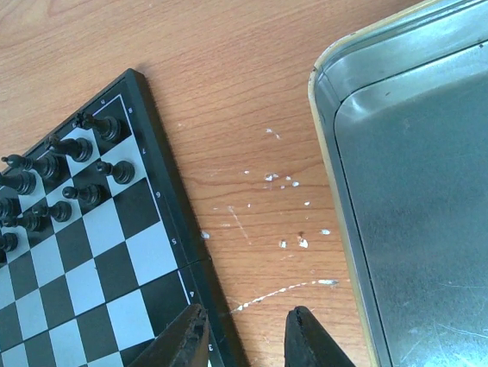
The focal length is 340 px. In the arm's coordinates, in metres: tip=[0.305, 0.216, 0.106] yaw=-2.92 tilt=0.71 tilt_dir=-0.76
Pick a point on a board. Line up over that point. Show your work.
Board: pixel (91, 286)
Where the gripper would land: (327, 279)
Error right in the image ≈ -0.157 m
Error up in the image ≈ -0.012 m
Image right, in the arm's axes = (cos(yaw), sin(yaw)) = (cos(-2.92), sin(-2.92)) = (-0.976, -0.220)
Image up, in the arm's axes = (-sin(yaw), cos(yaw)) = (0.220, -0.976)
Move = error right × image right + error up × image up = -0.157 × (-0.976, -0.220) + (-0.012) × (0.220, -0.976) = (0.151, 0.046) m
New position = tip + move = (0.305, 0.216) + (0.151, 0.046) = (0.456, 0.262) m
Length of the move = √(0.151² + 0.046²) = 0.158 m
Already lined up (within 0.02 m)? 0.158 ≥ 0.02, so no
